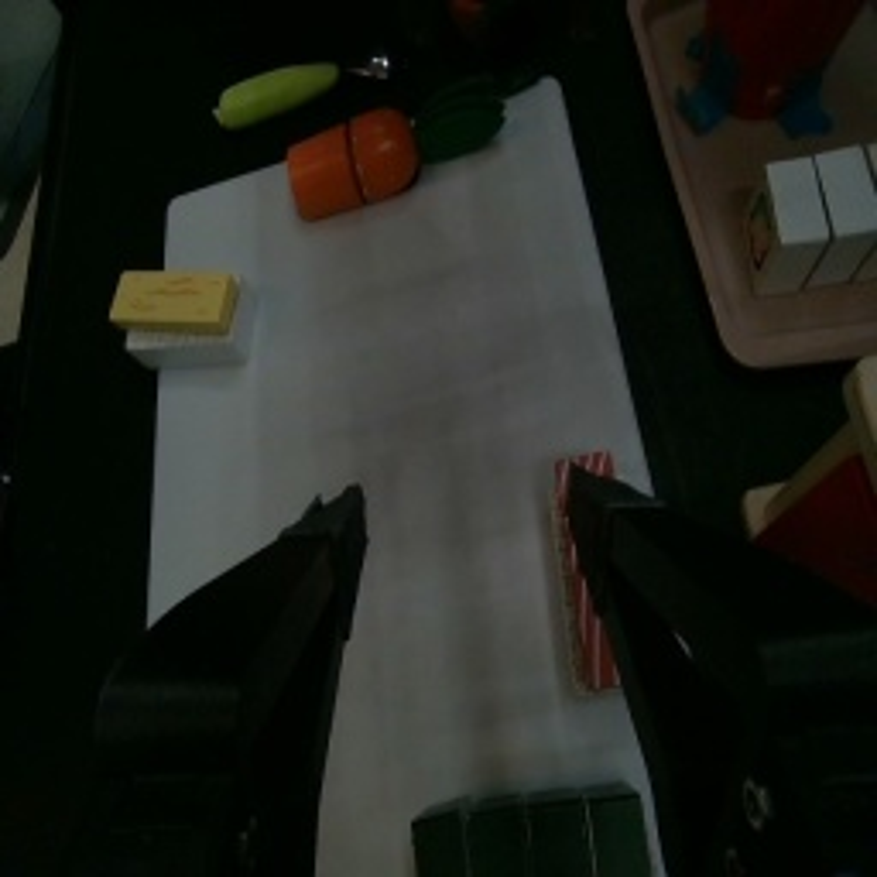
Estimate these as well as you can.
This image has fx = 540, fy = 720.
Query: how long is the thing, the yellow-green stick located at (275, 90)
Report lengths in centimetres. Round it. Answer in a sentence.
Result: In the real world, the longest dimension of the yellow-green stick located at (275, 90) is about 9 centimetres.
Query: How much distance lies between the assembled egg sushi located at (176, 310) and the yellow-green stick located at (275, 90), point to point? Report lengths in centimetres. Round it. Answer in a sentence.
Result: The vector from the assembled egg sushi located at (176, 310) to the yellow-green stick located at (275, 90) has a length of 14 centimetres.
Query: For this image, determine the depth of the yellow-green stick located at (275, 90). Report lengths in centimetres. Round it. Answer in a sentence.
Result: The yellow-green stick located at (275, 90) sits 35 centimetres from the camera.
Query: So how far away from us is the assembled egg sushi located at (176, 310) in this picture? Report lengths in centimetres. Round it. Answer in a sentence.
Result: The assembled egg sushi located at (176, 310) has a depth from the camera of 29 centimetres.
